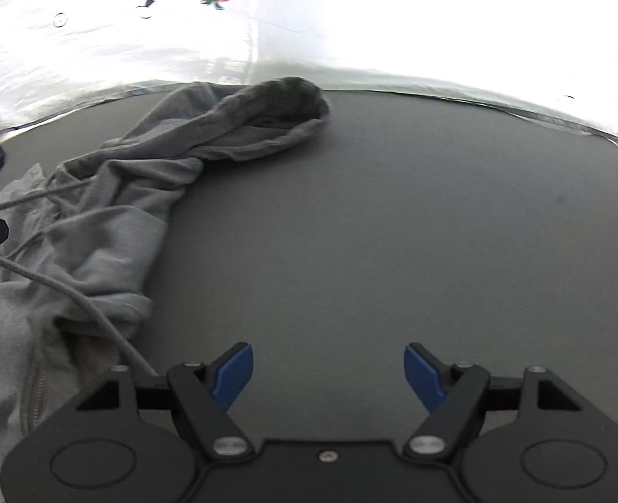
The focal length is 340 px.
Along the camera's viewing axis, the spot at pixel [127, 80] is 452 millimeters out.
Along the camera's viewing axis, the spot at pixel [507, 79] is 335 millimeters out.
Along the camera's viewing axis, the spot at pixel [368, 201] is 282 millimeters out.
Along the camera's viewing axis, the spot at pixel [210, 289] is 235 millimeters out.
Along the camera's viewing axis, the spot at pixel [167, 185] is 273 millimeters out.
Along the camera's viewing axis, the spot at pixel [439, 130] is 346 millimeters out.
